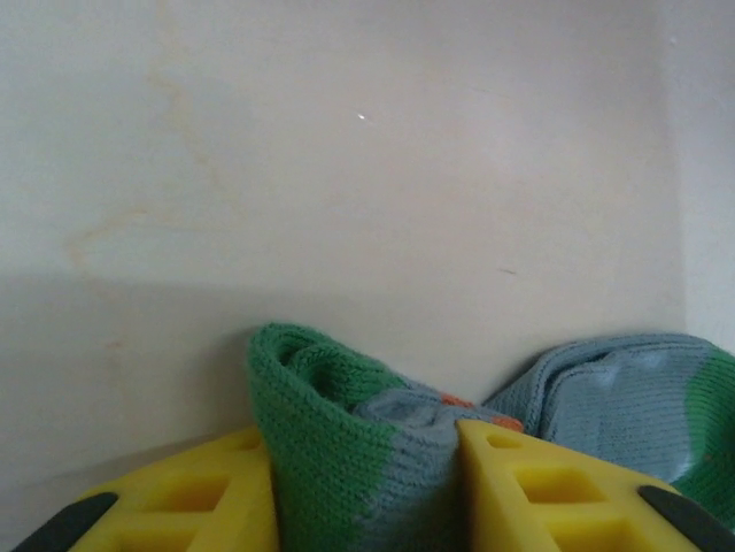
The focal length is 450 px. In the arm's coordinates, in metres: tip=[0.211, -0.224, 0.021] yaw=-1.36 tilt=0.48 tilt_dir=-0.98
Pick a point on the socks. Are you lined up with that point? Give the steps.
Socks: at (304, 385)
Where the gripper would land: (375, 443)
Gap right in the picture ≈ -0.018 m
Gap up in the picture ≈ 0.023 m
Picture right, in the arm's axes = (cos(yaw), sin(yaw)) = (cos(-1.36), sin(-1.36)) = (0.209, -0.978)
Picture up, in the arm's axes = (-sin(yaw), cos(yaw)) = (0.978, 0.209)
Move = gap right · picture right + gap up · picture up = -0.018 · (0.209, -0.978) + 0.023 · (0.978, 0.209) = (0.019, 0.022) m
Goal = tip + move = (0.211, -0.224) + (0.019, 0.022) = (0.230, -0.202) m
Length of the move = √(0.019² + 0.022²) = 0.029 m
Lined up (within 0.02 m)? 0.029 ≥ 0.02, so no
